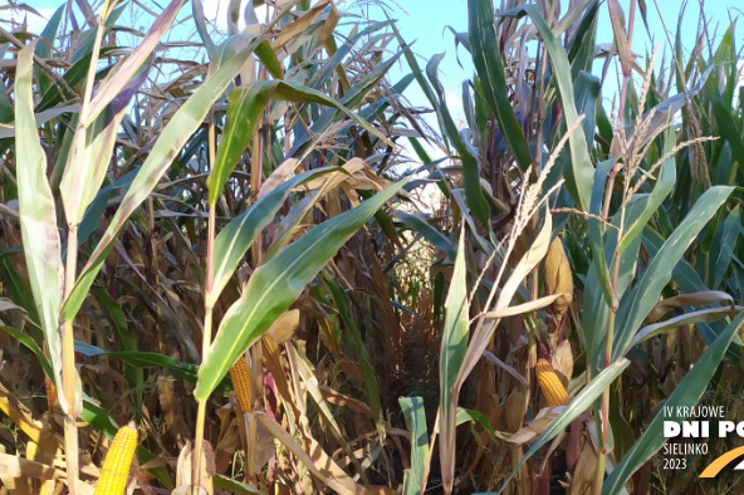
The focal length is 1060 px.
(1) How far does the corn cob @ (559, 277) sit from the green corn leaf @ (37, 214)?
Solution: 113.5 cm
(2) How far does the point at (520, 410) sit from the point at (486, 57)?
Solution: 83.4 cm
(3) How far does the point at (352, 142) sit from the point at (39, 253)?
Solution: 175.1 cm
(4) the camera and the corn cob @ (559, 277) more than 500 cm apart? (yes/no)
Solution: no
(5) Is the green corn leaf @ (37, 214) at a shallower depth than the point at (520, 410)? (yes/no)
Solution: yes
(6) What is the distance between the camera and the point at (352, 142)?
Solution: 358.4 cm
